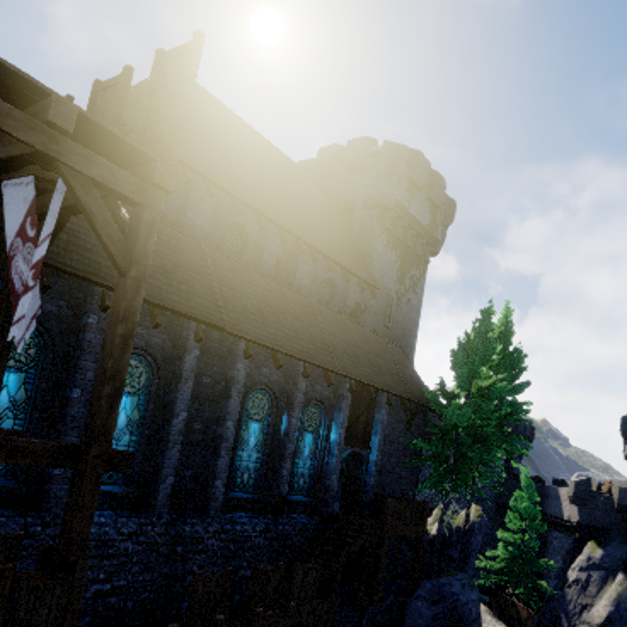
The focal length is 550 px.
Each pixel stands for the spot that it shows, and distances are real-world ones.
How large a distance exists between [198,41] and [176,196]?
12.4 meters

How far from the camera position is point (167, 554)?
624 inches

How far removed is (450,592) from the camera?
21017 mm

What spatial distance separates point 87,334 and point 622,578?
33.9 m

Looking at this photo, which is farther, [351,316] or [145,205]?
[351,316]

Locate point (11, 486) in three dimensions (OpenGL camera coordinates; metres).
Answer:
(-7.07, -4.18, -13.48)

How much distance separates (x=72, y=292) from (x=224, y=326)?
4542 mm

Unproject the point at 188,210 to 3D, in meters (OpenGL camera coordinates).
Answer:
(-4.41, 3.57, -21.57)

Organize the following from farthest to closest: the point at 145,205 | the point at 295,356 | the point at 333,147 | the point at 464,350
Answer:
1. the point at 333,147
2. the point at 464,350
3. the point at 295,356
4. the point at 145,205

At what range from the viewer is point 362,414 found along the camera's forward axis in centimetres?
2434

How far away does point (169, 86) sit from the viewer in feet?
31.7

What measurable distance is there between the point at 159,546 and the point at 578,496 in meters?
33.0

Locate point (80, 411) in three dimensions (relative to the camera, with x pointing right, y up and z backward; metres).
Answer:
(-5.84, -2.60, -14.59)

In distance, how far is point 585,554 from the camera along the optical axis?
3404cm

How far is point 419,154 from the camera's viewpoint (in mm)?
32886

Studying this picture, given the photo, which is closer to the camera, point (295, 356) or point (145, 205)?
point (145, 205)

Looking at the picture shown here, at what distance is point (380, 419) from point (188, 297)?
37.1 feet

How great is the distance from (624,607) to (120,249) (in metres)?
35.5

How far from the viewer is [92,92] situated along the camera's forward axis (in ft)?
37.0

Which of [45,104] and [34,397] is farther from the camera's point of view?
[34,397]

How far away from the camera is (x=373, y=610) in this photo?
21.3m

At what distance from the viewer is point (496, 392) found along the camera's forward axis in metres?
25.3

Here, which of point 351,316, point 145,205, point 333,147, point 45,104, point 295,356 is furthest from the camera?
point 333,147
